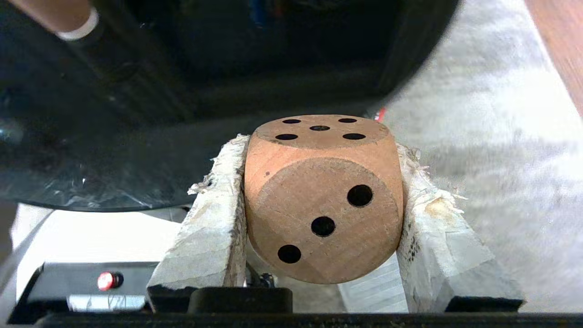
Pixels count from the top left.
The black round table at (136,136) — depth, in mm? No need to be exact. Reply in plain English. The black round table at (136,136) sits 356 mm from the camera.
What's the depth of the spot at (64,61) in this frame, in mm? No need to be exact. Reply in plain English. The depth at the spot at (64,61) is 393 mm.
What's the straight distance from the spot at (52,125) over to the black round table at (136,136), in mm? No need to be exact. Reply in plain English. The segment joining the spot at (52,125) and the black round table at (136,136) has a length of 114 mm.
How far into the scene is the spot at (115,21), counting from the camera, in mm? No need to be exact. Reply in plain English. Looking through the camera, the spot at (115,21) is about 408 mm away.
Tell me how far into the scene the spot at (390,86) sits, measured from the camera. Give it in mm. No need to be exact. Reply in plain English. The distance between the lens and the spot at (390,86) is 358 mm.
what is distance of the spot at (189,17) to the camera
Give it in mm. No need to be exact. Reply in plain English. The camera is separated from the spot at (189,17) by 402 mm.
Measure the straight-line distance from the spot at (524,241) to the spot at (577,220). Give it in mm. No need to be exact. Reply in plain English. The distance of the spot at (524,241) from the spot at (577,220) is about 145 mm.
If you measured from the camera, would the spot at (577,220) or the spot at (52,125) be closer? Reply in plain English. Of the two, the spot at (577,220) and the spot at (52,125), the one nearest the camera is the spot at (52,125).
